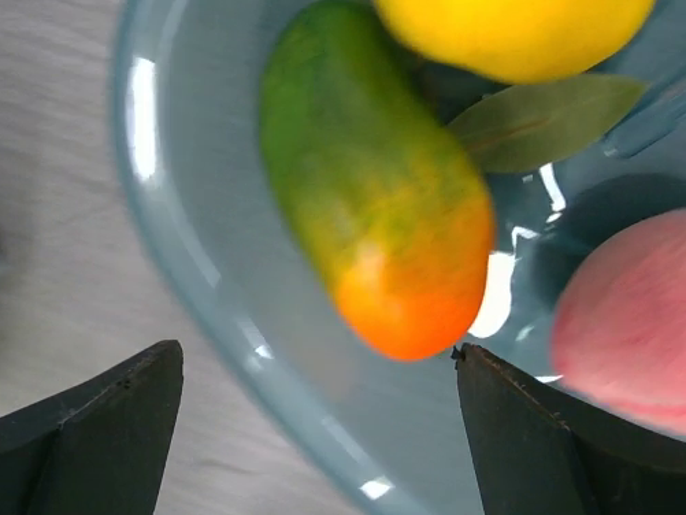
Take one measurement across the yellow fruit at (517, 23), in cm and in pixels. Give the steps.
Physical span ≈ 6.8 cm
Edges: (386, 23), (641, 23)
Span in the image = 641 − 386 = 255 px
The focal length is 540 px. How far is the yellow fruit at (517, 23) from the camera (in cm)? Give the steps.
Depth = focal length × physical span / span in the image = 540 × 6.8 / 255 = 14.4 cm
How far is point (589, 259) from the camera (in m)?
0.180
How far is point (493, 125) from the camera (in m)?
0.193
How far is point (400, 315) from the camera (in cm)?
16.8
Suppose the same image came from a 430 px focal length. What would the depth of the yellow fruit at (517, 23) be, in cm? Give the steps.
Depth = focal length × physical span / span in the image = 430 × 6.8 / 255 = 11.5 cm
